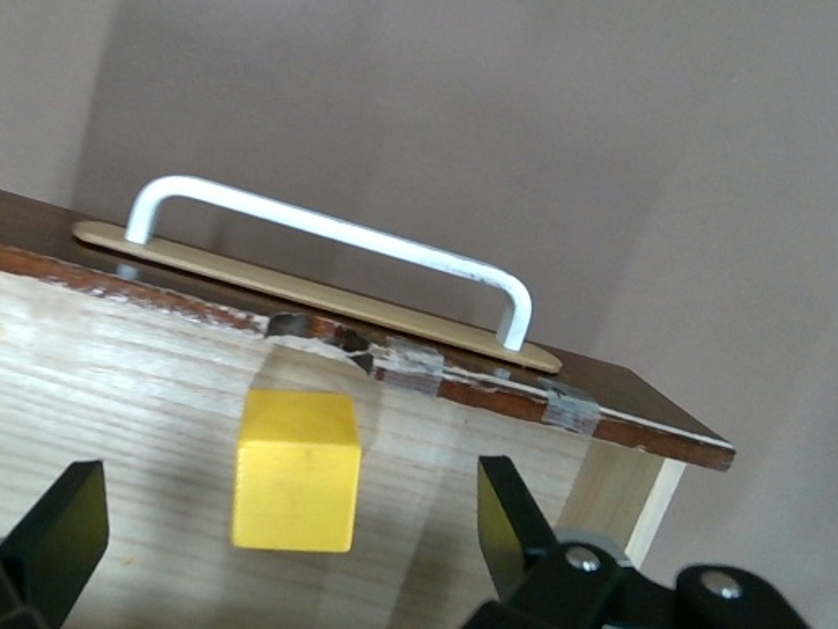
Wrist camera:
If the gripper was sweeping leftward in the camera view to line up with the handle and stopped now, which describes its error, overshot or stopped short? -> Stopped short
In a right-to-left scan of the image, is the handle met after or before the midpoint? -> After
